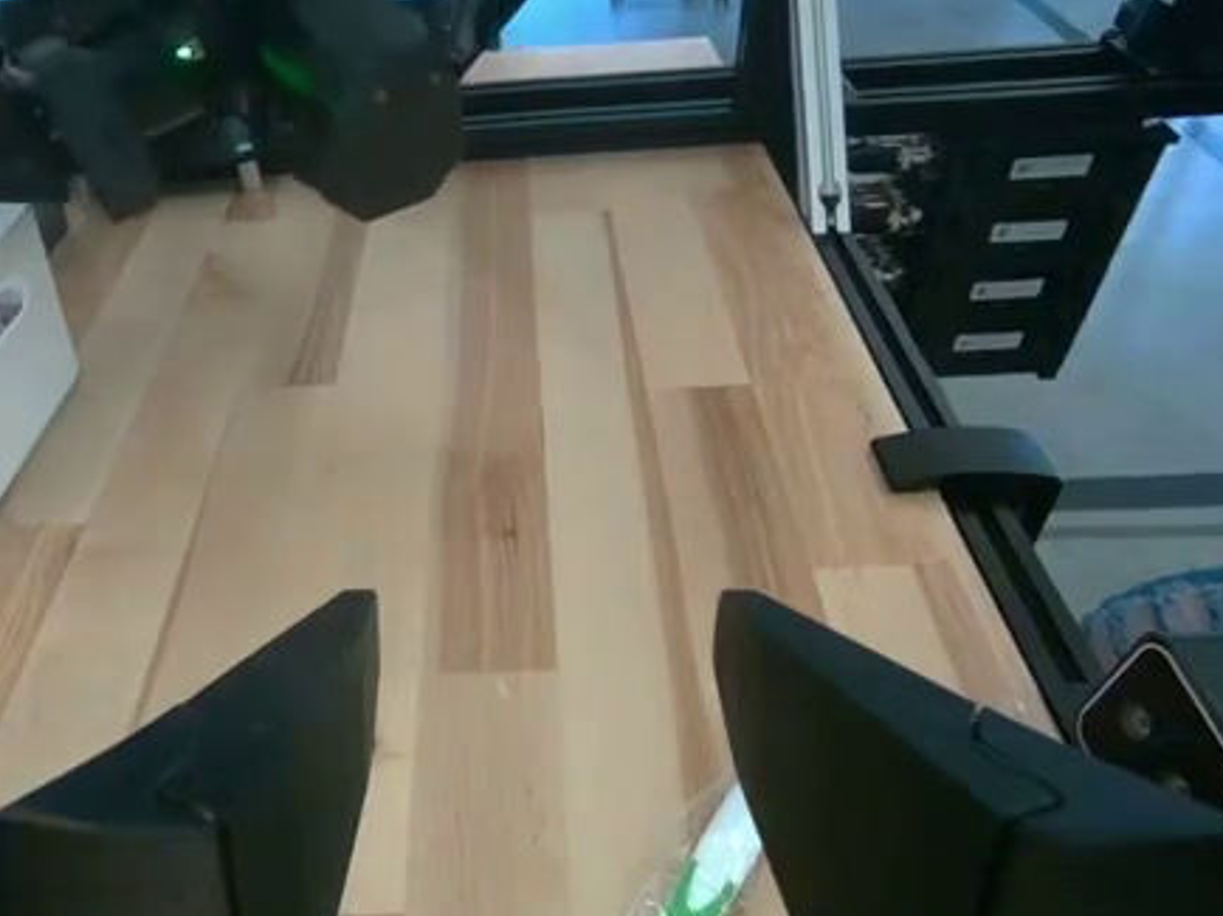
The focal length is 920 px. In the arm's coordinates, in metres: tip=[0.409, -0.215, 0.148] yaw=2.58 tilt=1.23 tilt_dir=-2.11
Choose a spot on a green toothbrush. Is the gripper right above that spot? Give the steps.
Green toothbrush: pixel (700, 886)
Going straight down, the gripper lands: below the picture
Offset right in the picture ≈ 0.037 m
Offset up in the picture ≈ 0.040 m
Picture right, in the arm's axes = (cos(yaw), sin(yaw)) = (cos(2.58), sin(2.58)) = (-0.846, 0.533)
Picture up, in the arm's axes = (-sin(yaw), cos(yaw)) = (-0.533, -0.846)
Move = offset right × picture right + offset up × picture up = 0.037 × (-0.846, 0.533) + 0.040 × (-0.533, -0.846) = (-0.053, -0.014) m
New position = tip + move = (0.409, -0.215) + (-0.053, -0.014) = (0.356, -0.229) m
Distance to move = √((-0.053)² + (-0.014)²) = 0.055 m
Lined up (within 0.02 m)? 0.055 ≥ 0.02, so no
